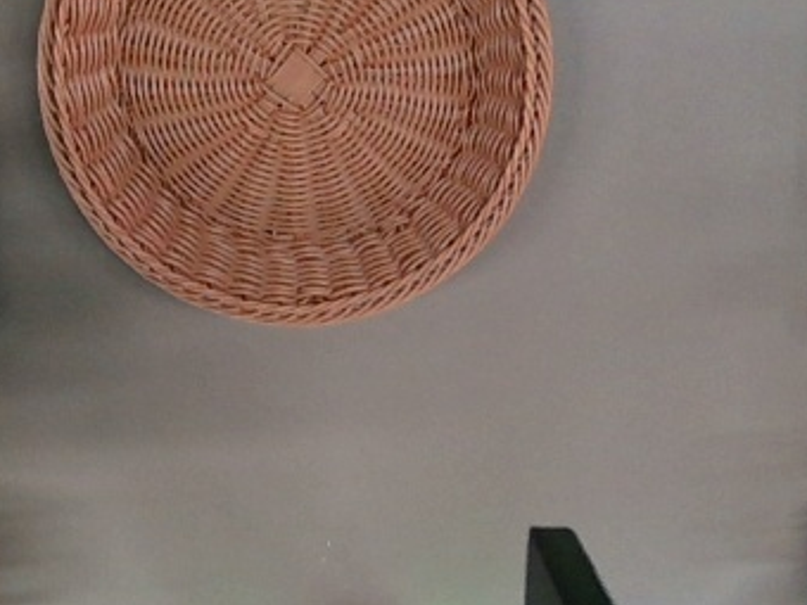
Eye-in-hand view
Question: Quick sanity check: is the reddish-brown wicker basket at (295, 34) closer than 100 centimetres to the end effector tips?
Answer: yep

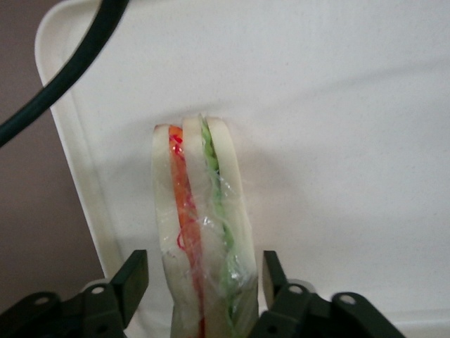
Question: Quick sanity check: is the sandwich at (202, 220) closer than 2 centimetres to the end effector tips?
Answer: nope

